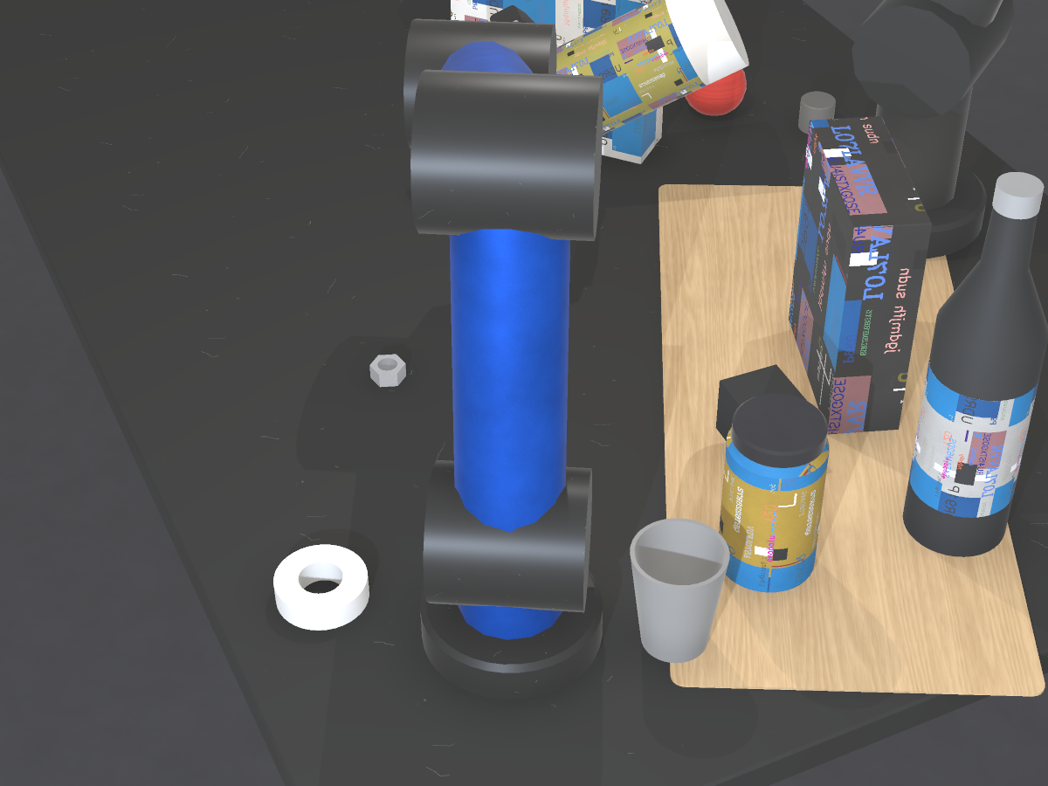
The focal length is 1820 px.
**Question:** Is the box near column 858, row 273 nearer the camera than the cylinder near column 815, row 108, or is it the reverse? Reply in plain English.
**Answer:** The box is the nearer one.

**Question:** Which of the bottle near column 980, row 387 and the surface at column 51, row 435 is the camera farther from? Reply in plain English.
**Answer:** The surface at column 51, row 435 sits farther back.

**Question:** Report the depth value at the surface at column 462, row 171. [feet] Reply in plain English.
**Answer:** About 3.4 ft.

**Question:** Tell me whether the surface at column 754, row 387 is closer to the camera than the surface at column 288, row 248.
**Answer:** Yes

**Question:** The surface at column 262, row 259 vs the surface at column 880, row 242: is the first one nearer the camera?
**Answer:** No

**Question:** In the actual world, the bottle near column 980, row 387 is how far from the box near column 858, row 273? [feet] Reply in plain English.
**Answer:** Just about 0.5 ft.

**Question:** Please tell me the depth of the surface at column 320, row 97 as seen from the camera. [feet] Reply in plain English.
**Answer:** It's roughly 6.1 ft from the lens.

**Question:** how far the surface at column 320, row 97 from the surface at column 288, row 248
[feet] Reply in plain English.
**Answer:** My estimate is 0.9 ft.

